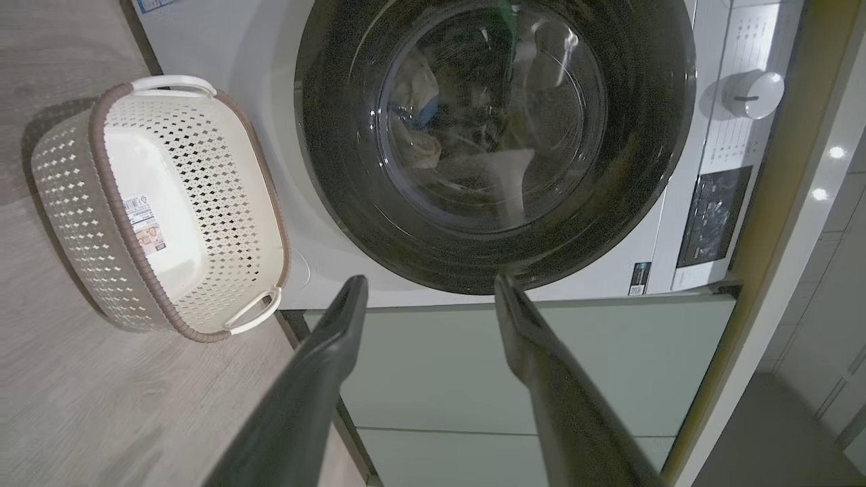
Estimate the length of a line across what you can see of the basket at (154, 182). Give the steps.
Actual span ≈ 28.5 cm
Endpoints: (117, 86), (216, 340)
Apparent span = √((216 − 117)² + (340 − 86)²) = 273 px
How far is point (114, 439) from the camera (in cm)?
38.7
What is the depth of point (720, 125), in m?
0.39
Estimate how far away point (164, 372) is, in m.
0.46
